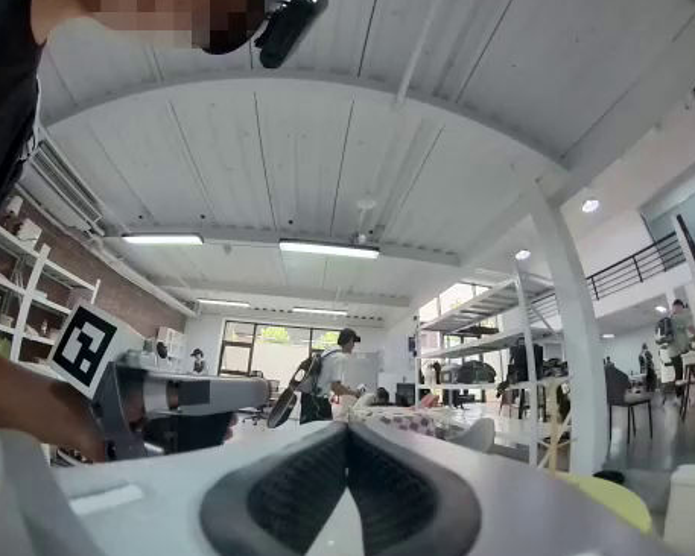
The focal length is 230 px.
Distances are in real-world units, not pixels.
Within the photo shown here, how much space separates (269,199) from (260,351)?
4196 mm

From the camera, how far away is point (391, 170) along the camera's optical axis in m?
2.233

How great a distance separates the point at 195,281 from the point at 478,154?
18.126 ft

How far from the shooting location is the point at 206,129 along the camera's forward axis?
1781 millimetres

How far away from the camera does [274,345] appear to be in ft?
18.283

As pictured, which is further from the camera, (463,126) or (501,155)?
(501,155)

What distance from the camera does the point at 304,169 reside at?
89.21 inches

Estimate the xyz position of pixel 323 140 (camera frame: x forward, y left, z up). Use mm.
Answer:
(1969, 220, 1260)

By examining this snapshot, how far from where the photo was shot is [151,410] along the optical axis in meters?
0.143

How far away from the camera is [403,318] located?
5.615 m

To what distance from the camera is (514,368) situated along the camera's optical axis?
145.4 centimetres

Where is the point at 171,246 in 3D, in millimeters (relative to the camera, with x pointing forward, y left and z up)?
(3496, 3088, 620)

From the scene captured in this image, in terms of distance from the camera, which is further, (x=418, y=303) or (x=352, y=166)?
(x=418, y=303)

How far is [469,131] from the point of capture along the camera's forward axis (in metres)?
1.555

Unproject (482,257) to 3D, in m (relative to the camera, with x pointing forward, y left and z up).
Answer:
(3.023, -1.928, 0.329)

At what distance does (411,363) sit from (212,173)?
19.483 feet

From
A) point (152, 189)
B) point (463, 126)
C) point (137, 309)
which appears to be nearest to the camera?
point (463, 126)

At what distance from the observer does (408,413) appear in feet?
6.219

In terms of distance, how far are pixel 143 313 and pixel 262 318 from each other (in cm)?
300.2

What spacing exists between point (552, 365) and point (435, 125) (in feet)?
9.268

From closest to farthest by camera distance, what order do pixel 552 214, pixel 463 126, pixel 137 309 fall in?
pixel 463 126, pixel 552 214, pixel 137 309

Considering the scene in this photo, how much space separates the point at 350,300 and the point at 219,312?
11.811 feet

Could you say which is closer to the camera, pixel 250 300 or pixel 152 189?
pixel 152 189
